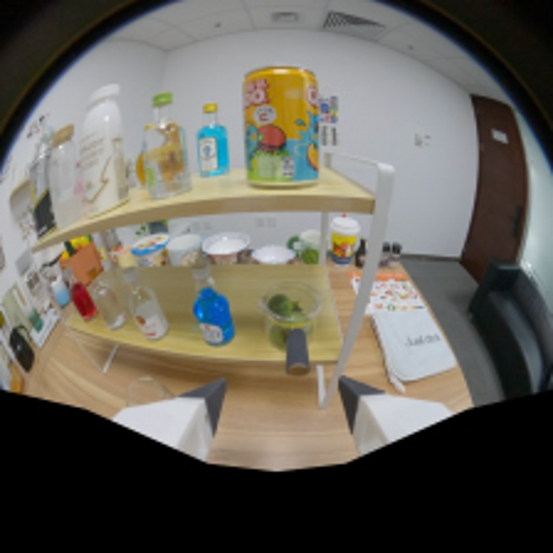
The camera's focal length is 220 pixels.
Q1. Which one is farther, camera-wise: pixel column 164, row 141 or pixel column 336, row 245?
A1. pixel column 336, row 245

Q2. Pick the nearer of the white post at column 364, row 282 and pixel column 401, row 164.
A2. white post at column 364, row 282

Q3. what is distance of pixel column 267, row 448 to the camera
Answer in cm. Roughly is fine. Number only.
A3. 25

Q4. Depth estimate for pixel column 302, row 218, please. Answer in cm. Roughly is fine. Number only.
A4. 201

